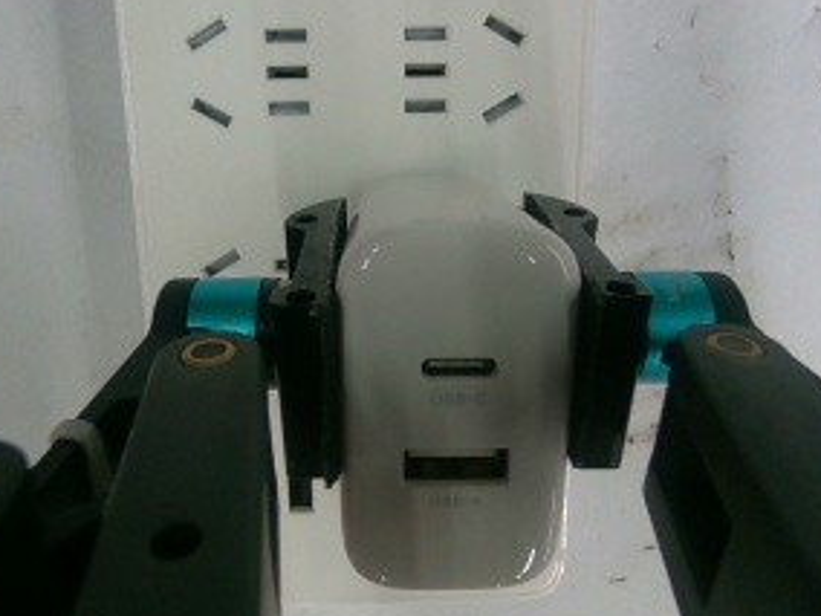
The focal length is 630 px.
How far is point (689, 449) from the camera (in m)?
0.07
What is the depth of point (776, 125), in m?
0.15
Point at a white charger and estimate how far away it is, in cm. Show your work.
Location: (458, 276)
Edges: (345, 383), (570, 383)
Size in pixels = 570 - 345 = 225 px
Actual size ≈ 3.1 cm
Depth = focal length * actual size / size in pixels = 630 * 3.1 / 225 = 8.7 cm
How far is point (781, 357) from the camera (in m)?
0.07
